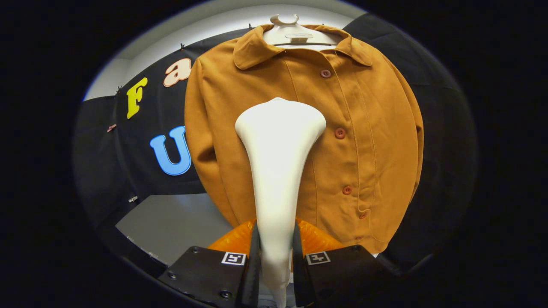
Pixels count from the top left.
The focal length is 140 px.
Input: I'd like the distance from the camera to the grey tabletop at (171, 226).
Output: 244 mm.
Input: I'd like the distance from the camera to the white garment steamer at (278, 141).
Output: 128 mm.
Input: I'd like the distance from the camera to the mustard-brown buttoned jacket at (364, 141).
Output: 175 mm.
Input: I'd like the distance from the camera to point (380, 146).
Output: 174 mm.
Input: I'd like the distance from the camera to point (174, 87).
Output: 562 mm.
Input: I'd like the distance from the camera to point (203, 81).
Output: 166 mm.
Input: Which lies at the greater depth: point (365, 212) or point (260, 98)?
Output: Point (365, 212).
Input: distance from camera to point (210, 205)?
Output: 315 mm.
